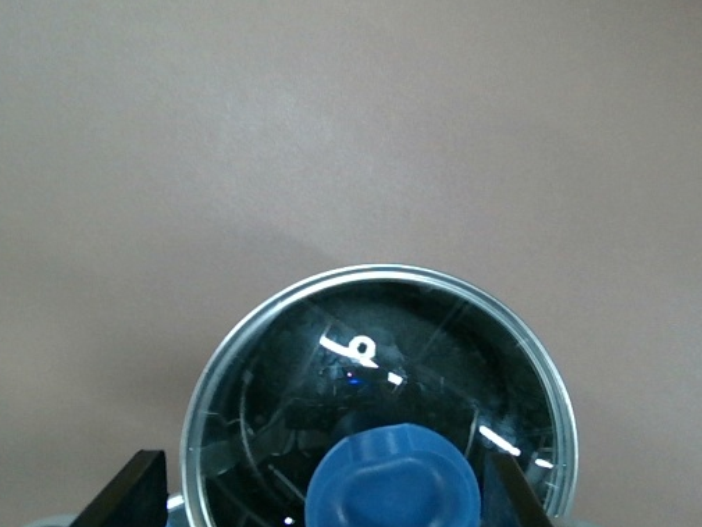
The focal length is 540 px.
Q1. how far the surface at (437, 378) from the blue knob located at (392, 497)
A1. 69 millimetres.

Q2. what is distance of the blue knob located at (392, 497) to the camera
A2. 186 millimetres.

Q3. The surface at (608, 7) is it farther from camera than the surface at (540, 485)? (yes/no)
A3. Yes.

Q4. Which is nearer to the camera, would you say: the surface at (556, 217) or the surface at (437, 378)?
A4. The surface at (437, 378).

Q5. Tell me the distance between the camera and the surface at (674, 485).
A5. 324 millimetres.

